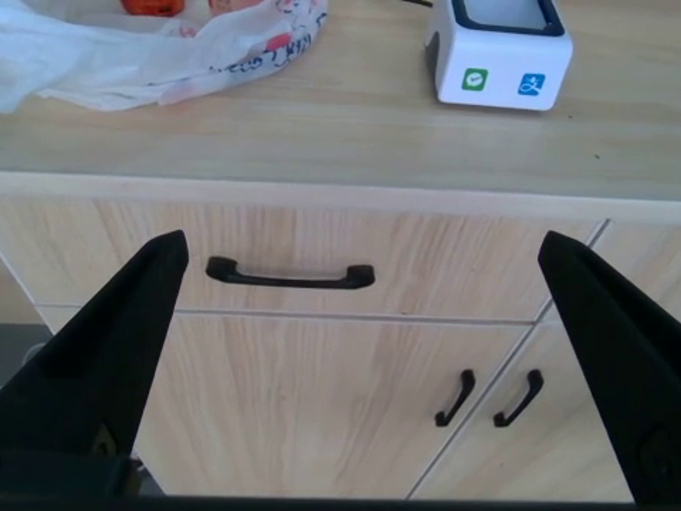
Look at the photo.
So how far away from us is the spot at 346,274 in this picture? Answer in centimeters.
It's roughly 38.0 cm from the lens.
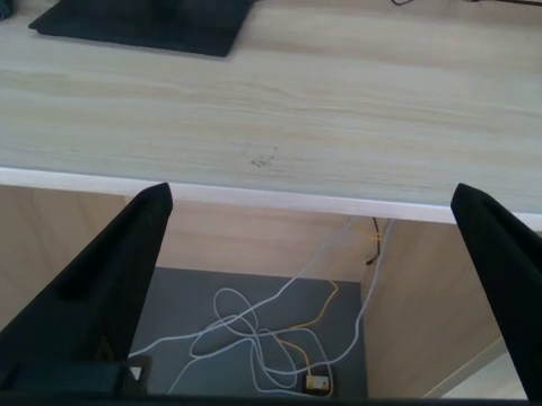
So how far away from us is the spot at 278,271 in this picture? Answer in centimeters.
It's roughly 123.3 cm from the lens.
